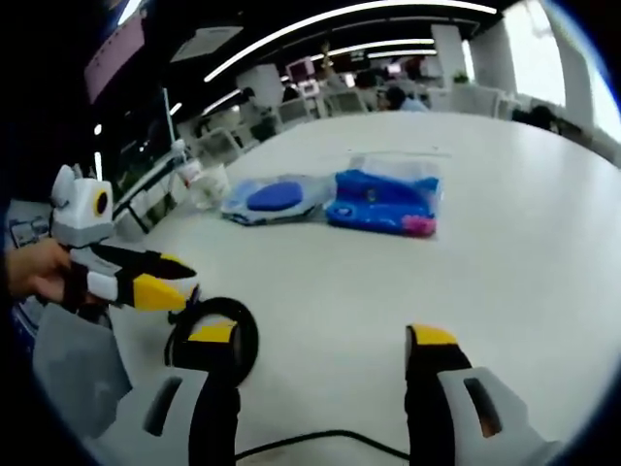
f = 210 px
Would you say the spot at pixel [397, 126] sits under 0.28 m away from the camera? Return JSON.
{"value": false}
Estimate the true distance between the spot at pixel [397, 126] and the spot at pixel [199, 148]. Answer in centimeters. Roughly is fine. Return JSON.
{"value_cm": 221}
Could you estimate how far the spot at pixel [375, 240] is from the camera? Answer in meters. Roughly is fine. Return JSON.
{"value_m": 0.22}
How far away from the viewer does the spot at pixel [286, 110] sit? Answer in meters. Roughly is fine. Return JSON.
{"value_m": 2.43}
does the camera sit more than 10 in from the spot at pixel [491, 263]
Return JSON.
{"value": false}
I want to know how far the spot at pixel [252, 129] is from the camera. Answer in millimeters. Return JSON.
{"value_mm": 3111}
